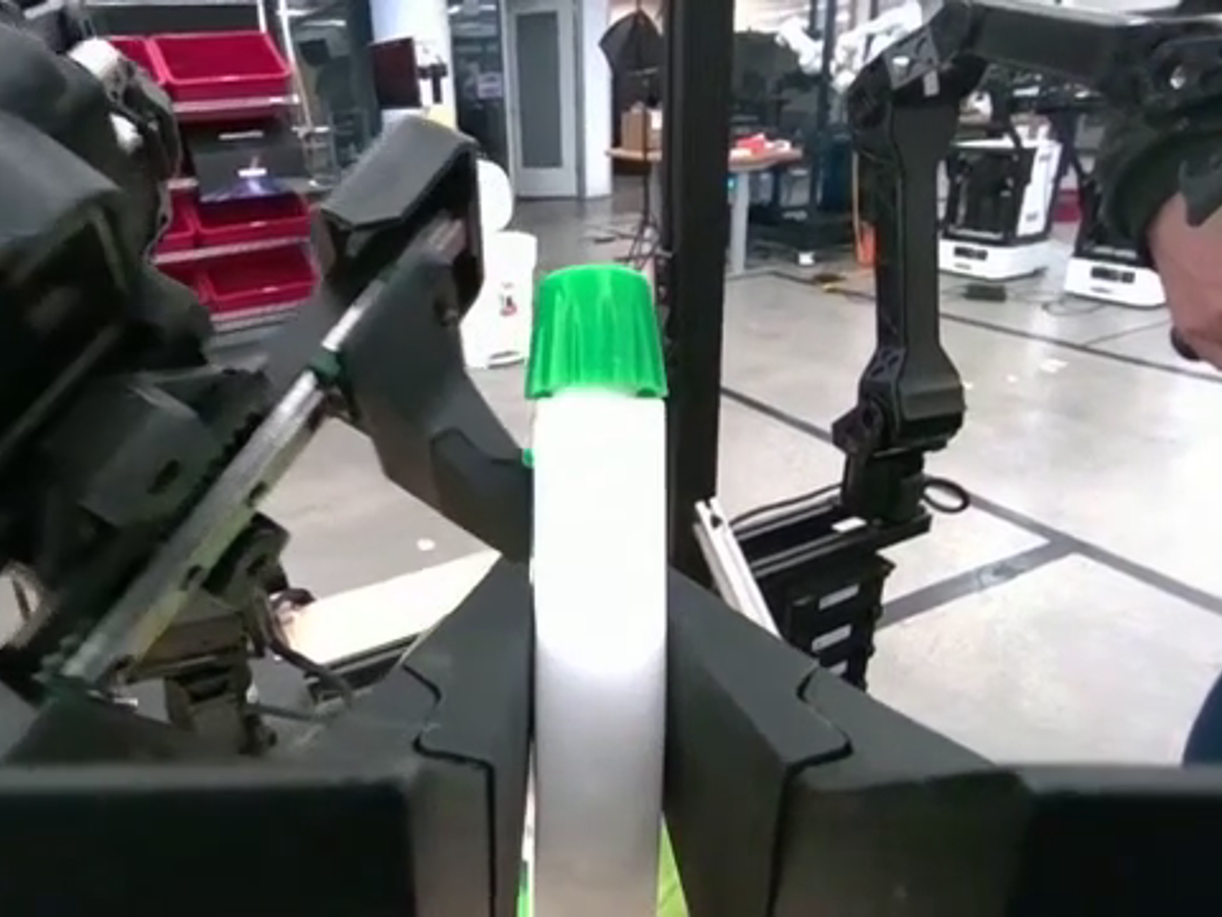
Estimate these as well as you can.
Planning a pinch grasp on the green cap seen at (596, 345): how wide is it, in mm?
14 millimetres.

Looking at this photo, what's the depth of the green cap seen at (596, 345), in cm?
8.8 centimetres.

